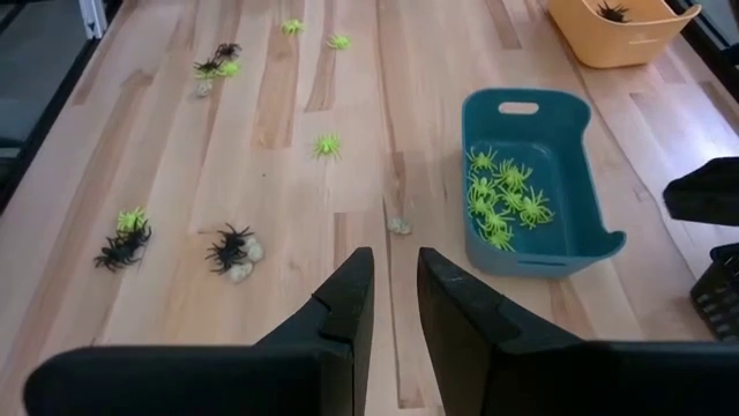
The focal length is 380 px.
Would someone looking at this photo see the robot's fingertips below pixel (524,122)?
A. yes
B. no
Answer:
A
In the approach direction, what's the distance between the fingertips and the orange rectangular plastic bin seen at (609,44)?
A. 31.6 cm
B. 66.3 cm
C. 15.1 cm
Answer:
A
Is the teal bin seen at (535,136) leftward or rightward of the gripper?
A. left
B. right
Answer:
B
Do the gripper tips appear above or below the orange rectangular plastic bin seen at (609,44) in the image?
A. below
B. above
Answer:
A
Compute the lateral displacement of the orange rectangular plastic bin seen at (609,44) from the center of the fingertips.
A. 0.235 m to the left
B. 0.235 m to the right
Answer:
B
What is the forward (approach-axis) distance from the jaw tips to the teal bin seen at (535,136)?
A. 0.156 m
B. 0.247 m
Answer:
B
